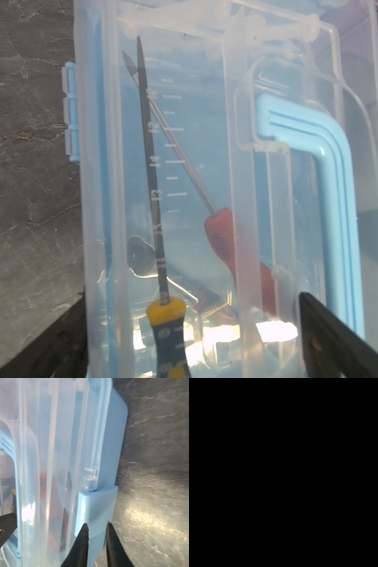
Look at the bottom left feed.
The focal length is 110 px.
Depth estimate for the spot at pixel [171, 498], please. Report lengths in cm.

12.9 centimetres from the camera.

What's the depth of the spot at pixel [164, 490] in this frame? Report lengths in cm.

The spot at pixel [164, 490] sits about 13.2 centimetres away.

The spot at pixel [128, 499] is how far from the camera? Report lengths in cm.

That's 16.2 centimetres.

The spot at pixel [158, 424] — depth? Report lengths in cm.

Looks like 12.7 centimetres.

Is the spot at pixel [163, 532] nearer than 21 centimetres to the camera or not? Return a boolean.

true

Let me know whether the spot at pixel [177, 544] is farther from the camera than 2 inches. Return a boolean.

true

